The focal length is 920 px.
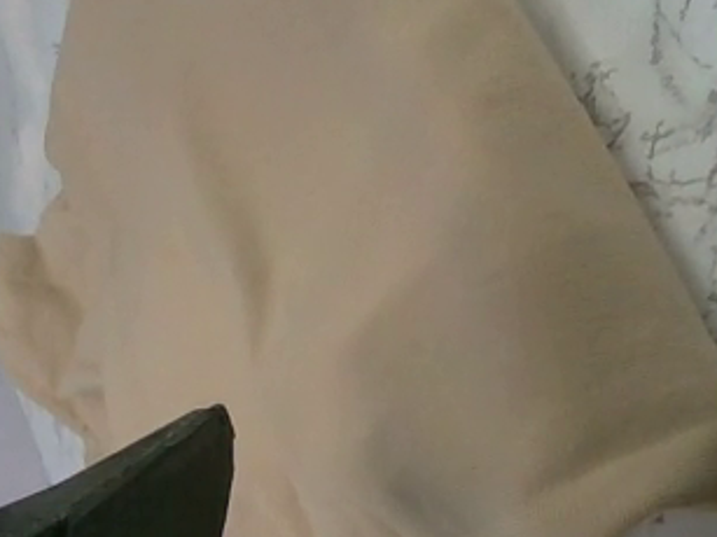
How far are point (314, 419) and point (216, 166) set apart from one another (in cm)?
7.3

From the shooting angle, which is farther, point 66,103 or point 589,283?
point 66,103

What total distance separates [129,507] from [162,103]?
173 millimetres

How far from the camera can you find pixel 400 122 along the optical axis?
17.6cm

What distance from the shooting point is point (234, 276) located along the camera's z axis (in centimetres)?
23.6

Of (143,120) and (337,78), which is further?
(143,120)

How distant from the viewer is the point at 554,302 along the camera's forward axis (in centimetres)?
15.3

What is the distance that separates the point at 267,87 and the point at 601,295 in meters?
0.103

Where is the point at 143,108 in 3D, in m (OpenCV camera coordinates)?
(-0.060, -0.046, 0.277)

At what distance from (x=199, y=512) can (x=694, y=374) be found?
0.263 ft

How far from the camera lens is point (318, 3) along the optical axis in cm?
19.7

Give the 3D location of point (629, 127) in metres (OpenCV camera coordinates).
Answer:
(0.047, -0.025, 0.155)

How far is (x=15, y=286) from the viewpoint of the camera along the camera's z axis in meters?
0.460

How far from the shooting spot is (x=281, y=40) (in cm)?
21.1

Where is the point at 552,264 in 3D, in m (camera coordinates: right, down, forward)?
(0.033, -0.001, 0.153)

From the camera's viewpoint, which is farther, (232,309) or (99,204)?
(99,204)

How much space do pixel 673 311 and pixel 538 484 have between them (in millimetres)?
38

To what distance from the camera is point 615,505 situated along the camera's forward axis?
14.7cm

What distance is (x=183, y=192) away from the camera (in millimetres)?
258

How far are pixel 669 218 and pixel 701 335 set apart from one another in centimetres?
2.1

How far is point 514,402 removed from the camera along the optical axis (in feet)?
0.515

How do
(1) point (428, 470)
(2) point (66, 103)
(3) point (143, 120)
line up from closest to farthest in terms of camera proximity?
(1) point (428, 470) → (3) point (143, 120) → (2) point (66, 103)

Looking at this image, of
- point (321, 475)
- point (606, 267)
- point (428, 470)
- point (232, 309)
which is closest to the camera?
point (606, 267)
